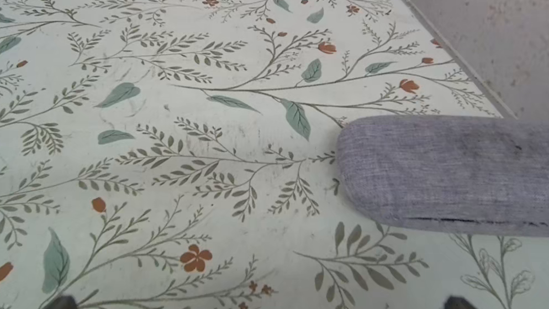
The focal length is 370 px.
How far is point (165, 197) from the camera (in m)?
0.215
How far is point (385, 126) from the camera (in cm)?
21.7
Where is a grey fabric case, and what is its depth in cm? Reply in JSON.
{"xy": [470, 174], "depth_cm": 18.7}
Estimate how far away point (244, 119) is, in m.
0.262
